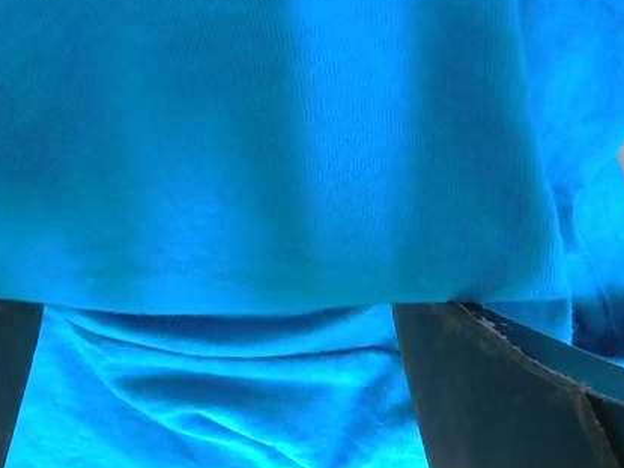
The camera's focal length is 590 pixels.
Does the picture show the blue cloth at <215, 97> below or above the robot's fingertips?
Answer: above
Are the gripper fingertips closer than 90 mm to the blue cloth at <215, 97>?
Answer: yep
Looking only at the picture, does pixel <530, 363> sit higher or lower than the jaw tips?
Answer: lower
